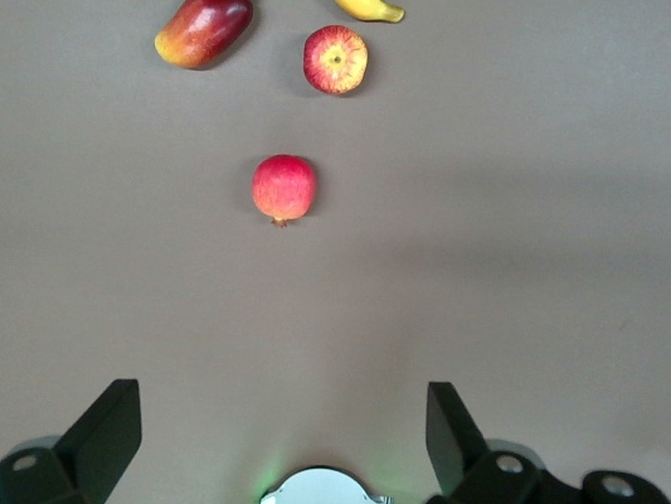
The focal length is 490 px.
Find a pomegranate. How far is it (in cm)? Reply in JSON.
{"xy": [282, 185], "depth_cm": 56.0}
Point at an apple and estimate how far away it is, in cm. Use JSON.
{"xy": [336, 53], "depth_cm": 52.3}
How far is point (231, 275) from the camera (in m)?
0.662
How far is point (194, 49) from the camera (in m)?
0.547
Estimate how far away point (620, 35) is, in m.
0.557
